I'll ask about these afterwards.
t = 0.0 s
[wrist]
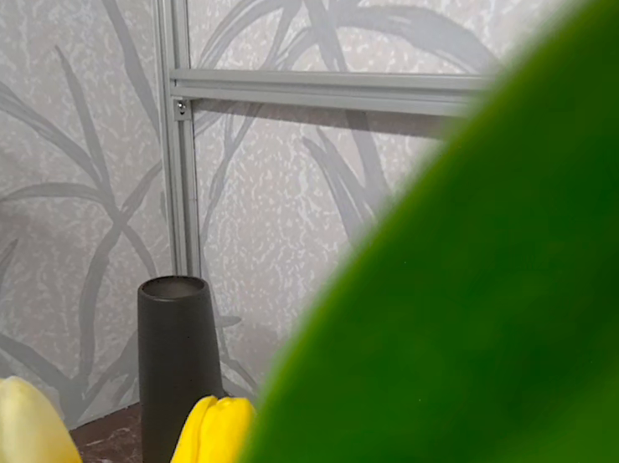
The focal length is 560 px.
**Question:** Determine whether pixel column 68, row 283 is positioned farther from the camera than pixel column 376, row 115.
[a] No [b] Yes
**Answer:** [b] Yes

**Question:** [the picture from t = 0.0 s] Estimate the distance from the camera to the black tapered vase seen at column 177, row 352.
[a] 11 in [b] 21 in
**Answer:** [b] 21 in

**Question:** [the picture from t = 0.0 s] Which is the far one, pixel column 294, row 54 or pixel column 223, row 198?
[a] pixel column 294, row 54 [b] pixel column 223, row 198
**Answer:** [b] pixel column 223, row 198

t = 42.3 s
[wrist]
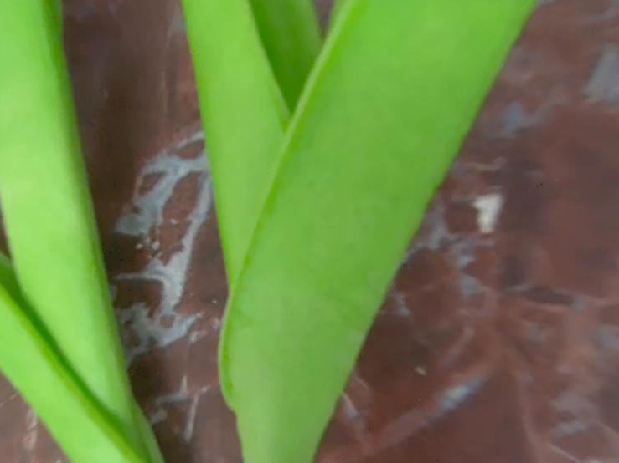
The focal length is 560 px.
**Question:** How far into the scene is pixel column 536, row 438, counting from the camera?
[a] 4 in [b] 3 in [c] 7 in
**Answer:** [a] 4 in

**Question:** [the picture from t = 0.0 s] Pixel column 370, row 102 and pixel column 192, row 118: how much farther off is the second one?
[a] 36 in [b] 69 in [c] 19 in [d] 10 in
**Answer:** [d] 10 in

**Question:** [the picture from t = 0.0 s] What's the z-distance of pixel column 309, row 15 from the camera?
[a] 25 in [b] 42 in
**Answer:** [a] 25 in

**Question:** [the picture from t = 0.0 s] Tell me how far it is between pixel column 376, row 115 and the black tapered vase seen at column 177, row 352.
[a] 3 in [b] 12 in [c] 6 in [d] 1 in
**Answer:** [b] 12 in

